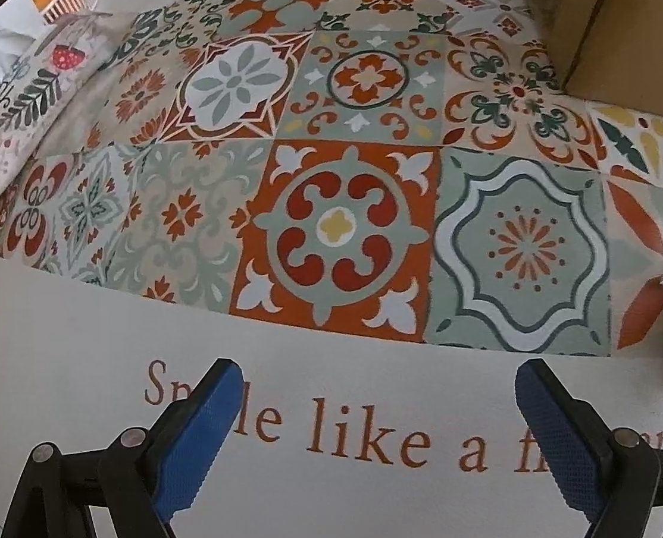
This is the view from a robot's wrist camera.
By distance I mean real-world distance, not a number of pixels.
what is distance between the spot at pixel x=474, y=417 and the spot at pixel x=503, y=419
Around 13mm.

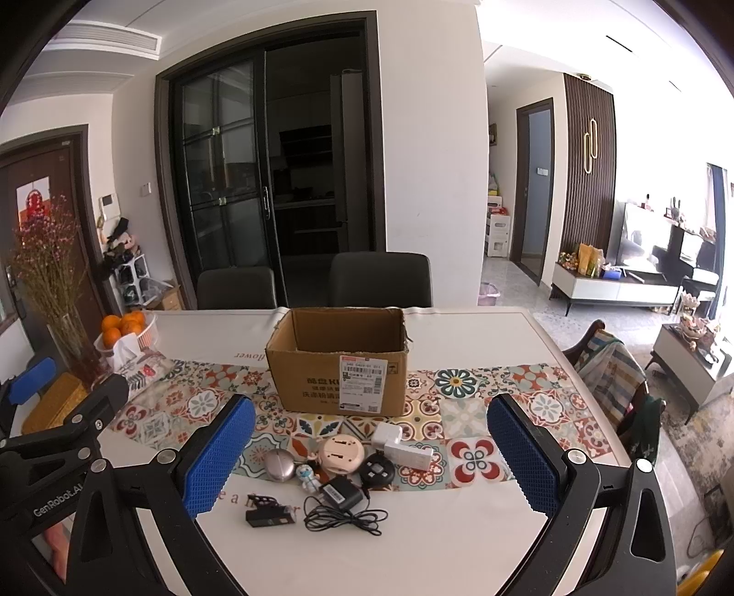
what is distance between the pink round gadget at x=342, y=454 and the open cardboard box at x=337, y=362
Around 147mm.

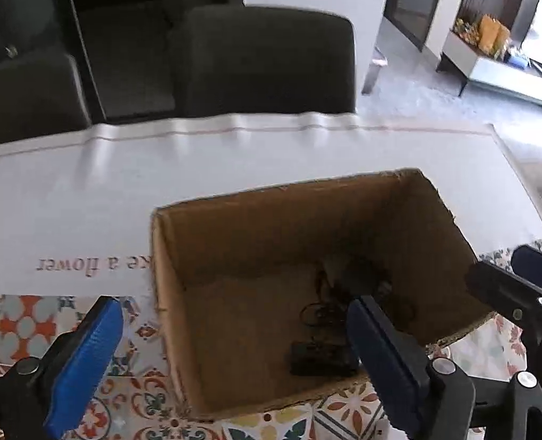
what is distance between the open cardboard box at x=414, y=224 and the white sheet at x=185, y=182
Around 298mm.

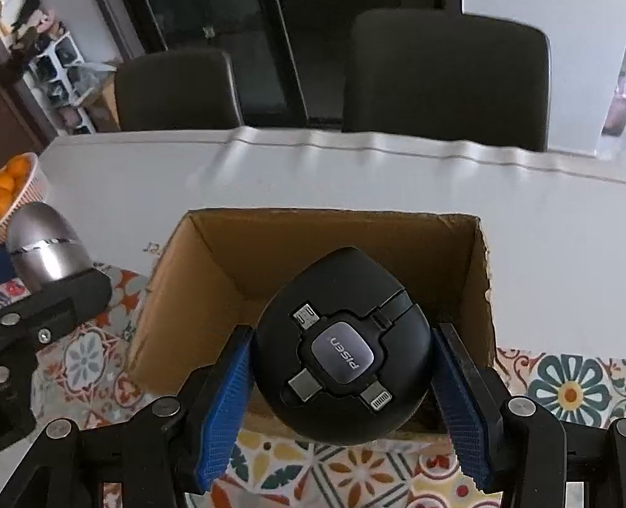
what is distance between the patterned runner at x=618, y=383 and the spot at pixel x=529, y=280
Around 153mm.

